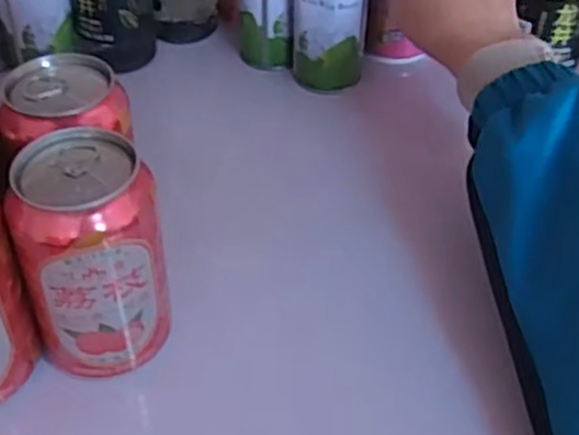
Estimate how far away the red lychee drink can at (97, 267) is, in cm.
35.1
